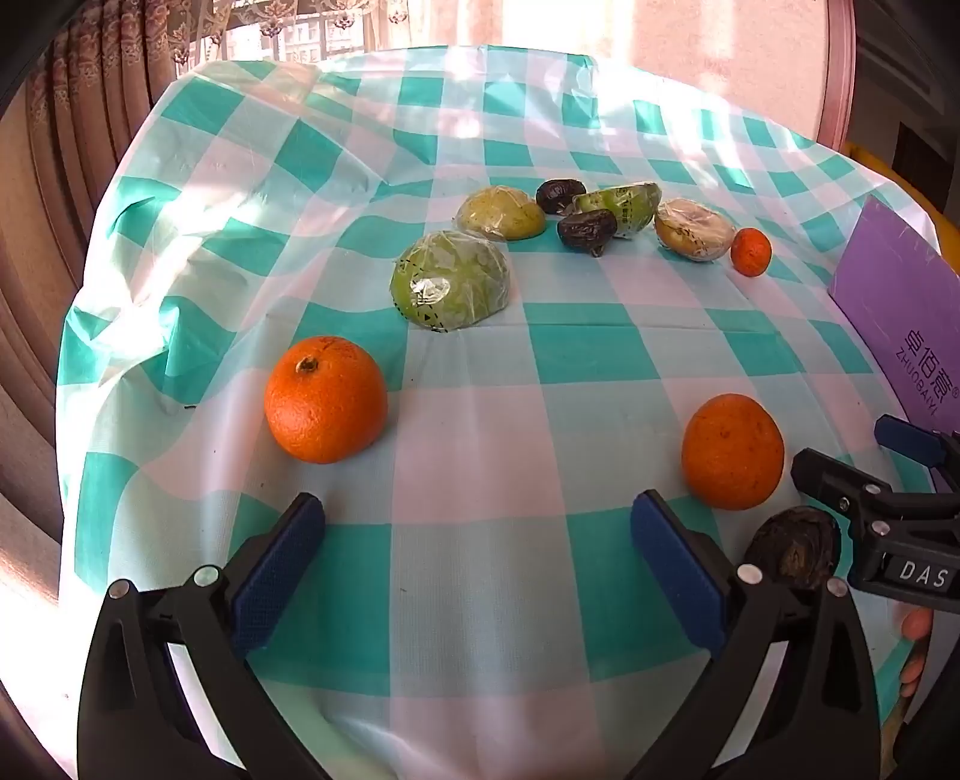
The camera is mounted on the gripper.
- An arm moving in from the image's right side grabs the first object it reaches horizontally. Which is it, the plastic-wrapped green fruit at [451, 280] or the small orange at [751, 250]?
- The small orange
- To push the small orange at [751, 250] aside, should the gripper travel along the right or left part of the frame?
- Right
